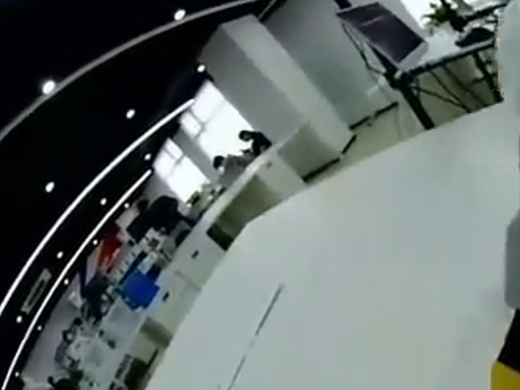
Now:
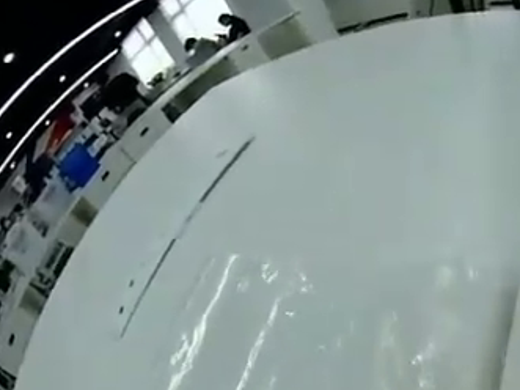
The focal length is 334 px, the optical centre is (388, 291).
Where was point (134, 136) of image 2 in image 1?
[186, 258]
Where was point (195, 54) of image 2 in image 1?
[225, 171]
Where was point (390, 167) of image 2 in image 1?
[353, 308]
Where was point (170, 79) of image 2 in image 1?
[207, 197]
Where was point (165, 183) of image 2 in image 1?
[228, 317]
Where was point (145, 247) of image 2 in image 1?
[223, 365]
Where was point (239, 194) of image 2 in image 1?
[278, 329]
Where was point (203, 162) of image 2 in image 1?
[253, 302]
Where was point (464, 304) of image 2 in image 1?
[376, 381]
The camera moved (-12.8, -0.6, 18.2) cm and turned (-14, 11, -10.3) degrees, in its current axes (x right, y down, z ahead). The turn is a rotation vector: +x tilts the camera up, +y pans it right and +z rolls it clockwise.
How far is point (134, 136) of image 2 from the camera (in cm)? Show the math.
Match in image 1: (186, 258)
Lens distortion: too large to triangulate
Depth by eye ≈ 157.6 cm
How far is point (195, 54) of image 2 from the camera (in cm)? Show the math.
Match in image 1: (225, 171)
Lens distortion: too large to triangulate
Depth by eye ≈ 286.3 cm
